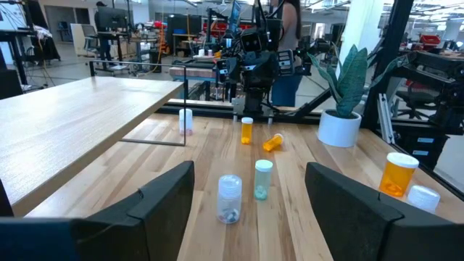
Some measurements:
Identify whether the round white cap located at (402, 159) is left or right of the gripper in the image.
right
Given the gripper's current pointing direction, how far ahead of the fingertips is the round white cap located at (402, 159)? (Unit: m) Number only.
0.267
